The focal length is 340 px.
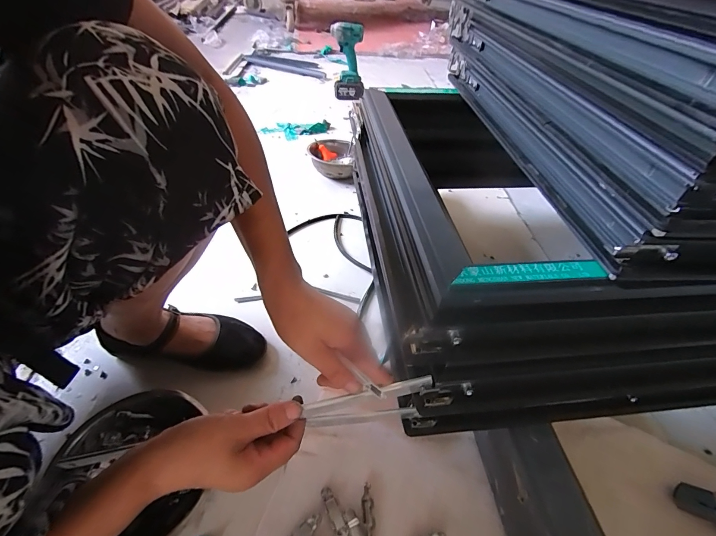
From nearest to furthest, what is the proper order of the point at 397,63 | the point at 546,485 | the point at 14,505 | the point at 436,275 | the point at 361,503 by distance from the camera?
the point at 14,505 < the point at 436,275 < the point at 546,485 < the point at 361,503 < the point at 397,63

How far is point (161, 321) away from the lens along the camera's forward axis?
0.476 m

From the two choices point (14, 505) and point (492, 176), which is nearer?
point (14, 505)

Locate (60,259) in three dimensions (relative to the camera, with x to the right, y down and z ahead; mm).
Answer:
(-181, -5, 207)

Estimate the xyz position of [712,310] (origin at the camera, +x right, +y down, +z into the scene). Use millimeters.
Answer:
(331, 39, 318)

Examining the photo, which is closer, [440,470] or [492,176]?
[440,470]

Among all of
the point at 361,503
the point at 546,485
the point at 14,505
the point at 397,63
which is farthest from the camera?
the point at 397,63

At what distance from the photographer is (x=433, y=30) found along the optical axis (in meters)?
2.294

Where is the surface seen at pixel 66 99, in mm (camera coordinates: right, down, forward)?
(-151, -87, 176)

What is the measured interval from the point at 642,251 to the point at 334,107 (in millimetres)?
1301

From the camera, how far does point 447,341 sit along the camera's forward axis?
0.984ft

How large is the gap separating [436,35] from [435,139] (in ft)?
6.726

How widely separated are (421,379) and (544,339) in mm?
119

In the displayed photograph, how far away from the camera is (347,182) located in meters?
0.944

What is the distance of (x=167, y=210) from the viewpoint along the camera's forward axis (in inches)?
9.15

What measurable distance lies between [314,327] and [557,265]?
0.718 ft

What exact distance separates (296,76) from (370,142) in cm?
136.3

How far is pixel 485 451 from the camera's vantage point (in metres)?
0.450

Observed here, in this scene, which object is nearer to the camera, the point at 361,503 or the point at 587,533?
the point at 587,533

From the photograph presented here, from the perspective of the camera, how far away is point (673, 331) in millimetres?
326

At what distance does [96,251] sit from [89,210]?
3.3cm

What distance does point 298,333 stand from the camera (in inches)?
11.64

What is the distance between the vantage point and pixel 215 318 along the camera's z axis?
0.569 m
